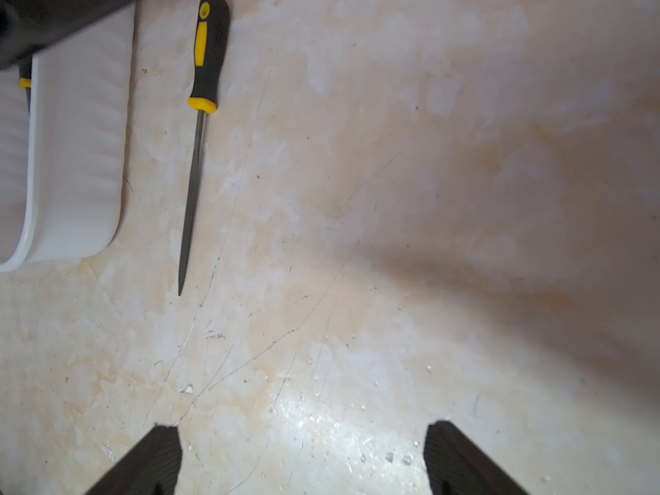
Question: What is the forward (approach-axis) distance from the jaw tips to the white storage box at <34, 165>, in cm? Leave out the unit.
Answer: 12.9

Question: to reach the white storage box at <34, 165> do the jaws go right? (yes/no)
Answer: No.

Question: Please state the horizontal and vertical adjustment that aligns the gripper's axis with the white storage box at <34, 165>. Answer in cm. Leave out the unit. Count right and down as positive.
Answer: (-15.9, -5.6)

